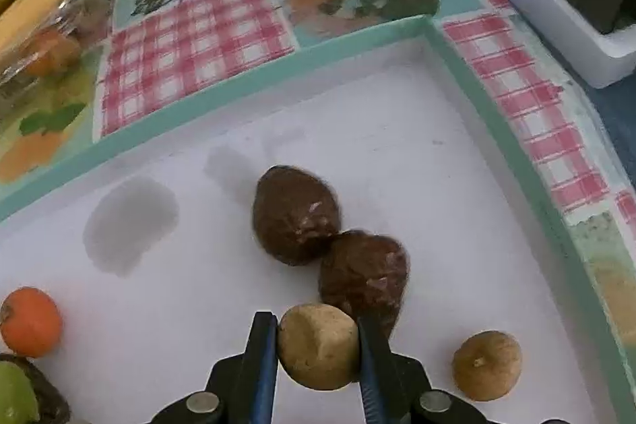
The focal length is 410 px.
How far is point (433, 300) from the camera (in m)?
0.160
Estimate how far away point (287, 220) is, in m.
0.153
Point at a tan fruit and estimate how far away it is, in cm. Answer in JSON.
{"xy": [317, 347], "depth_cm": 10.2}
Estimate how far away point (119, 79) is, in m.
0.238
